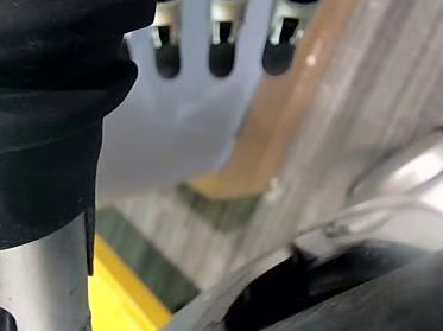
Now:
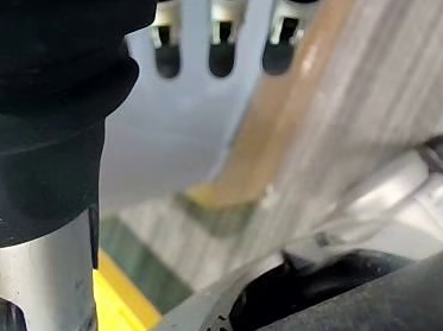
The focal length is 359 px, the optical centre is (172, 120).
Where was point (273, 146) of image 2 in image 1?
[278, 139]
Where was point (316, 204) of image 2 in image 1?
[322, 196]
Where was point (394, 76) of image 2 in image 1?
[401, 68]
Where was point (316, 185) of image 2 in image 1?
[321, 177]
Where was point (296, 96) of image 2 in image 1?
[301, 89]
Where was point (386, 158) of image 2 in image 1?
[392, 150]
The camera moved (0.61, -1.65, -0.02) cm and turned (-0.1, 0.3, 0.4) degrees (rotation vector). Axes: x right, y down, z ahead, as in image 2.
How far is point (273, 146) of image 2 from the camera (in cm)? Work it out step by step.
Same point in image 1: (278, 139)
Lens distortion: small
Corrected for the turn = (278, 139) rotated by (0.1, -0.3, -0.4) degrees = (276, 138)
Shift in y = 138 - 146 = -8 px, too small to triangulate
Estimated depth ≈ 67.1 cm
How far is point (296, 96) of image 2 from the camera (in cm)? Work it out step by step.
Same point in image 1: (301, 89)
Lens distortion: small
Corrected for the turn = (301, 89) rotated by (0.1, -0.3, -0.4) degrees = (299, 88)
Shift in y = 88 - 96 = -8 px, too small to triangulate
Estimated depth ≈ 65.0 cm
